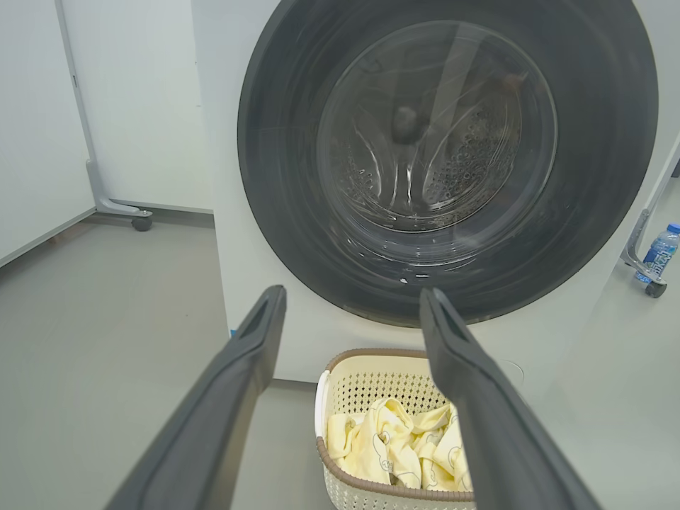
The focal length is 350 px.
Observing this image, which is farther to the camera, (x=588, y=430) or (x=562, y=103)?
(x=588, y=430)

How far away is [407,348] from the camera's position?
0.587 m

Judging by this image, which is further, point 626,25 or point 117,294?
point 117,294

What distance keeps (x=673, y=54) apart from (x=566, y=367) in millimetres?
643

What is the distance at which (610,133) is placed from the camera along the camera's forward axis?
362 millimetres

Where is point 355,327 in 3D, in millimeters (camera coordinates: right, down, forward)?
(28, 120, 574)

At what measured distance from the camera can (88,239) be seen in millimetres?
1133

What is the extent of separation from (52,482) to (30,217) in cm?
72.4

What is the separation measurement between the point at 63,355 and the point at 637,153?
1.001 m

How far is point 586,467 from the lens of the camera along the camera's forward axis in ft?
1.836

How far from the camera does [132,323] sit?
797mm

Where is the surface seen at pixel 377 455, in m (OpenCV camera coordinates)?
(0.051, 0.267, 0.466)

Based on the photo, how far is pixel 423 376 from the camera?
0.588m

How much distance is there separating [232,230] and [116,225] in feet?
3.106

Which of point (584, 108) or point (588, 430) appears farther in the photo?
point (588, 430)

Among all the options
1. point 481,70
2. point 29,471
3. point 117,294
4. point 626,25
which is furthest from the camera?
point 117,294

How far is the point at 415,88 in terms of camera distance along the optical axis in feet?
1.386

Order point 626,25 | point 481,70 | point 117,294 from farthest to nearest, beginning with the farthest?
point 117,294, point 481,70, point 626,25

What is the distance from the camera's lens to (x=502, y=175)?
1.529 ft

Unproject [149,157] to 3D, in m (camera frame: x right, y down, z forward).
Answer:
(-0.598, -0.307, 1.104)

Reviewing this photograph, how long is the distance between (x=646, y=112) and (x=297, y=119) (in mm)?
376

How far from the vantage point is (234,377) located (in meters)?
0.080

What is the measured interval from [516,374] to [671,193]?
7.376 ft
